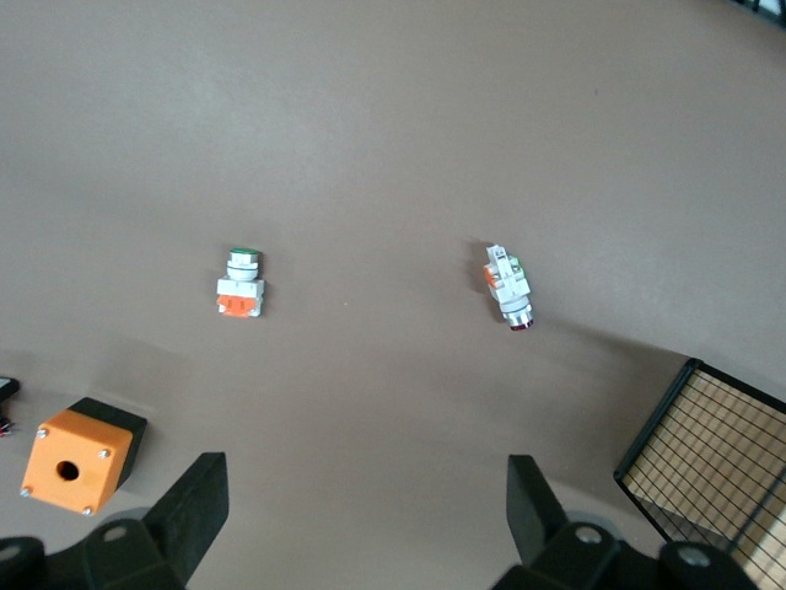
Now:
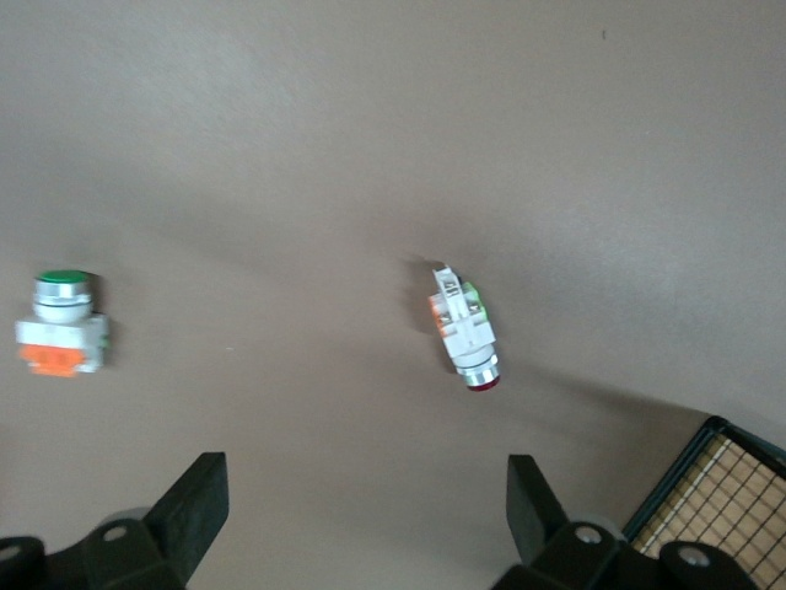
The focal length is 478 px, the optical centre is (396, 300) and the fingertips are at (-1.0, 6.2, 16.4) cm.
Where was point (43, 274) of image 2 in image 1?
[232, 249]
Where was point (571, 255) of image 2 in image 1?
[581, 237]
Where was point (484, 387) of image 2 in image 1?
[522, 327]
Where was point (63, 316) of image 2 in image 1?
[244, 276]
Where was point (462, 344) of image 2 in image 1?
[507, 294]
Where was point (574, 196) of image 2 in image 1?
[581, 197]
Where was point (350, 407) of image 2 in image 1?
[426, 346]
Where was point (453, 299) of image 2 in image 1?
[502, 262]
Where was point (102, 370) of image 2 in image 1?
[260, 317]
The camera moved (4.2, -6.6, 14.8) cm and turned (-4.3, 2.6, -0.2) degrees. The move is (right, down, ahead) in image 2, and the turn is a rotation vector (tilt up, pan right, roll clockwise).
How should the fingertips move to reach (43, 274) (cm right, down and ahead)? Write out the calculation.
In image 1: (232, 249)
Lens distortion: small
Without the rotation = (232, 249) rotated by (4.3, -2.6, 0.2) degrees = (206, 211)
Disparity in x = 206 - 43 = 163 px
Pixels from centre = 206 - 396 = -190 px
Depth = (focal length × move right - pixels from centre × move ahead) / disparity = (478 × 4.2 - (-190) × 14.8) / 163 = (2007.6 - (-2812)) / 163 = 4819.6 / 163 = 29.6 cm
Right of the camera ≈ -22.2 cm
Down from the camera ≈ -1.6 cm
Offset = (right, down, depth) - fingertips = (-22.2, -1.6, 29.6) - (-1.0, 6.2, 16.4) = (-21.2, -7.8, 13.2) cm
Would closing now pinch that exact spot? no
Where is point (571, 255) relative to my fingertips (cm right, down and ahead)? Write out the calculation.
In image 1: (581, 237)
Lens distortion: small
Without the rotation = (581, 237) rotated by (4.3, -2.6, 0.2) degrees = (559, 202)
Disparity in y = 202 - 255 = -53 px
Pixels from centre = 202 - 300 = -98 px
Depth = (focal length × move down - pixels from centre × move ahead) / disparity = (478 × (-6.6) - (-98) × 14.8) / (-53) = (-3154.8 - (-1450.4)) / (-53) = -1704.4 / (-53) = 32.2 cm
Right of the camera = (x - centre x) × depth / focal length = (571 - 396) × 32.2 / 478 = 11.8 cm
Down from the camera = (y - centre y) × depth / focal length = (255 - 300) × 32.2 / 478 = -3.0 cm
Offset = (right, down, depth) - fingertips = (11.8, -3.0, 32.2) - (-1.0, 6.2, 16.4) = (12.8, -9.2, 15.8) cm
Would closing now pinch that exact spot? no
